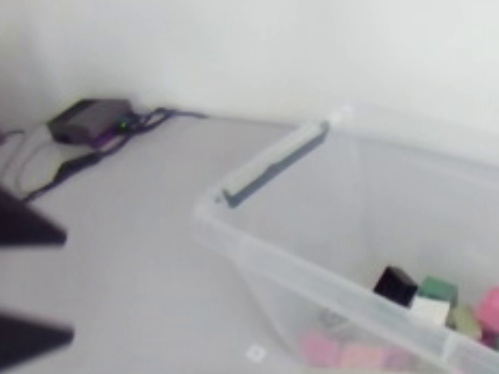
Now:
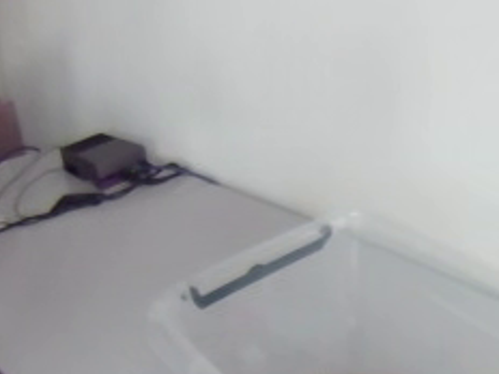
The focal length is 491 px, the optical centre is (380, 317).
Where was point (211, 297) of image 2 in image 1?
[240, 197]
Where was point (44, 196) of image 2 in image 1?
[42, 169]
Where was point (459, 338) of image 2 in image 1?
[454, 196]
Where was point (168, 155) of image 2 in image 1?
[153, 102]
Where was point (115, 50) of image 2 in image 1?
[79, 20]
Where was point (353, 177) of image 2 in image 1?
[335, 83]
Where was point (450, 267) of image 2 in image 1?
[436, 137]
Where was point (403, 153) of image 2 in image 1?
[377, 54]
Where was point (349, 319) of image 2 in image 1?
[357, 200]
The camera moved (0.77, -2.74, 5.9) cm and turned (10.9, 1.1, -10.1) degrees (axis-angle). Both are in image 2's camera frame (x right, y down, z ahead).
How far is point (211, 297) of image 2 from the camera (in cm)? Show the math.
Same point in image 1: (240, 197)
Lens distortion: too large to triangulate
Depth ≈ 30.1 cm
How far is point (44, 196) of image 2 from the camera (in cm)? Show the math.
Same point in image 1: (42, 169)
Lens distortion: too large to triangulate
Depth ≈ 82.0 cm
